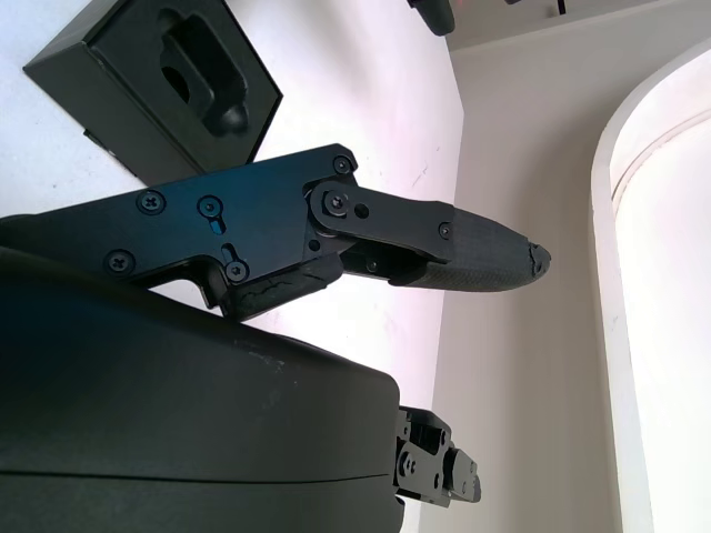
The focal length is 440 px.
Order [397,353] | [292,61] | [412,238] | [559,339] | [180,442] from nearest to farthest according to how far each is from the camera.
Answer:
[180,442] → [412,238] → [292,61] → [397,353] → [559,339]

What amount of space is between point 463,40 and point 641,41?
37.7cm

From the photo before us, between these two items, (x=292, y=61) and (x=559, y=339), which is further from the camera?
(x=559, y=339)

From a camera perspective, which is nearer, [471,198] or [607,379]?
[607,379]

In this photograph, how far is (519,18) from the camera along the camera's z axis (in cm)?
101.2

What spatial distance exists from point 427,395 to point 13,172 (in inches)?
20.73

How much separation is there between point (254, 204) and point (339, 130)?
315mm

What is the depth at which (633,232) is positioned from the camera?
2.257 ft

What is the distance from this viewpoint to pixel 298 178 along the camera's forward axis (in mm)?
90

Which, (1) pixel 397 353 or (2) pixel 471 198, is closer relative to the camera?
(1) pixel 397 353

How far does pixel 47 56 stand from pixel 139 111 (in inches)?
1.29

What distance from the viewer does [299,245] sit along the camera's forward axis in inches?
3.48

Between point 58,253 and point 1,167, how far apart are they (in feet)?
0.411

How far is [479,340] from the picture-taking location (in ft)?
2.286

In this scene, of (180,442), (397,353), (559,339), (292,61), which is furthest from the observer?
(559,339)

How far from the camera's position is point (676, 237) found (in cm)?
65.9

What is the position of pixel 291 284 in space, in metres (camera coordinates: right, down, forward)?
(-0.015, 0.003, 0.090)

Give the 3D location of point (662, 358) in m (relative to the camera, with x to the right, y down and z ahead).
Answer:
(0.408, 0.124, 0.592)

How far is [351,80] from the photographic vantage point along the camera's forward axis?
40.8cm

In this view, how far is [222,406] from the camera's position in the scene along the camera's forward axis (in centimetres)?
6.2

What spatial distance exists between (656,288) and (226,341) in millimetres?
729

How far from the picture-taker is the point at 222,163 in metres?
0.200

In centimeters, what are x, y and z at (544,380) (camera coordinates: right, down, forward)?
(26.3, 16.4, 63.3)
